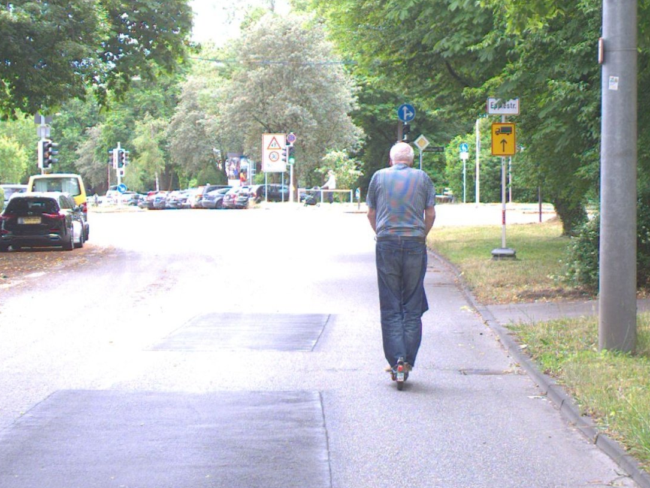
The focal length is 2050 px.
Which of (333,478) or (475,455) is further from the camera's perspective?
(475,455)

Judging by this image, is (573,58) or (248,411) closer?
(248,411)

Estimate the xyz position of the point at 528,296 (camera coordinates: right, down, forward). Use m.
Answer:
(2.79, 0.71, 28.22)

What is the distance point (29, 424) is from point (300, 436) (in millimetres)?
1846

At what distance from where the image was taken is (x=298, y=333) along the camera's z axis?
70.8ft

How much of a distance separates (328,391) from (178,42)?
34.7 metres

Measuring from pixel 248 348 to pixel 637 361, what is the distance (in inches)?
192

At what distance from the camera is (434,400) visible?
1526 centimetres

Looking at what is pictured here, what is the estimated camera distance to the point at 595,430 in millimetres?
13113

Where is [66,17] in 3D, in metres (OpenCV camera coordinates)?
(-4.83, -4.20, 38.23)

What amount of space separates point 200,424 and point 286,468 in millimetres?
2150

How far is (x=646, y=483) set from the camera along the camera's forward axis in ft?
35.5

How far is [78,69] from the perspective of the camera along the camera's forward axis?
1716 inches

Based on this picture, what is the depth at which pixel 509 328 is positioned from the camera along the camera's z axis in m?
23.1

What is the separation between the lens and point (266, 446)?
1208 centimetres

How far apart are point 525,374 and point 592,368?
1.93 meters

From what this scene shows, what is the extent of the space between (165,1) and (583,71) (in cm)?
1737

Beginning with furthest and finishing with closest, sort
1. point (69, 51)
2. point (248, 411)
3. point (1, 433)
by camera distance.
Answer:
point (69, 51) > point (248, 411) > point (1, 433)

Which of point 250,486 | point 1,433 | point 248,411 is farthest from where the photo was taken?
point 248,411

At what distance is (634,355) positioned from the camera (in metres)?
16.4

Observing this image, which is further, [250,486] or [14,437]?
[14,437]

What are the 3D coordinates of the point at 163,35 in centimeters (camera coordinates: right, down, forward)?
(-377, -483, 4780)

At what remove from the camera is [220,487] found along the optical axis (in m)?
10.5
